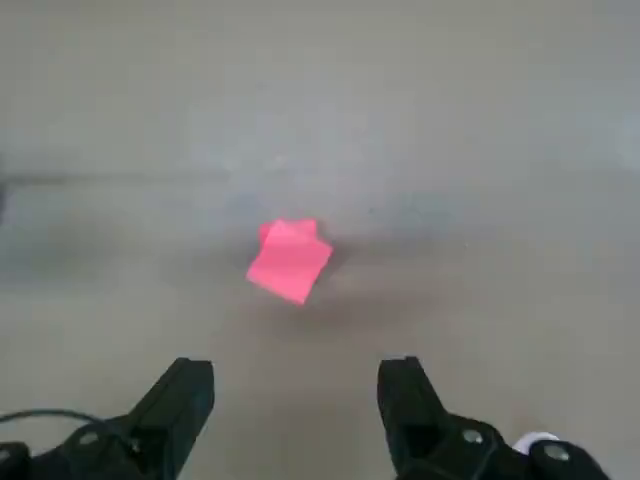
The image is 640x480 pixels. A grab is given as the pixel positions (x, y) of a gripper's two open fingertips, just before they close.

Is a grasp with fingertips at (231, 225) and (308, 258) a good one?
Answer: No

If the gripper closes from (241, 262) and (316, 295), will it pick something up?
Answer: Yes

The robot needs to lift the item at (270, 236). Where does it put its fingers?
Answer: [[254, 237], [326, 276]]

